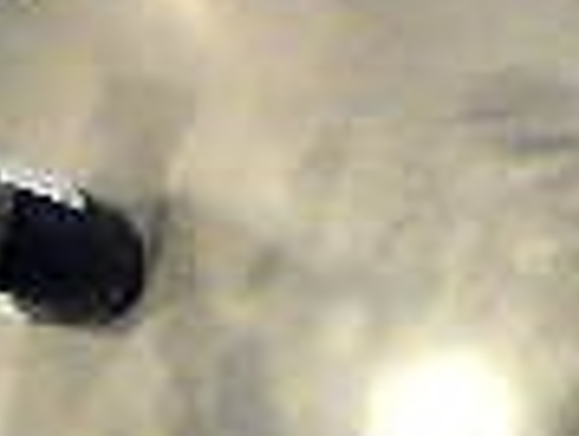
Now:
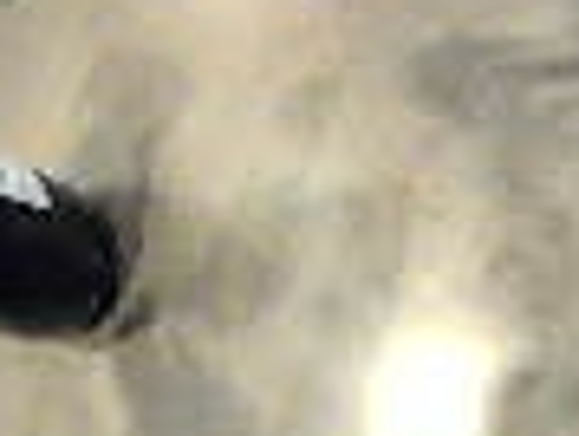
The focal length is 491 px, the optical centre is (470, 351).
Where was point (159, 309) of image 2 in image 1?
[178, 305]
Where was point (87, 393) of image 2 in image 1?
[112, 385]
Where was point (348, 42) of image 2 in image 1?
[339, 61]
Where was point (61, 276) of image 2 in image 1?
[91, 279]
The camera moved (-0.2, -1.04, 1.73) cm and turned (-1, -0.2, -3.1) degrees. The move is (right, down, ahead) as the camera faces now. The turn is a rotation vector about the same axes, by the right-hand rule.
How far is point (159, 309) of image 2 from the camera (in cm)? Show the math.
Same point in image 1: (178, 305)
Lens distortion: too large to triangulate
Estimated depth ~ 13.0 cm
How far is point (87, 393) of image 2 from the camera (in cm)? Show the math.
Same point in image 1: (112, 385)
Lens distortion: too large to triangulate
Estimated depth ~ 13.5 cm
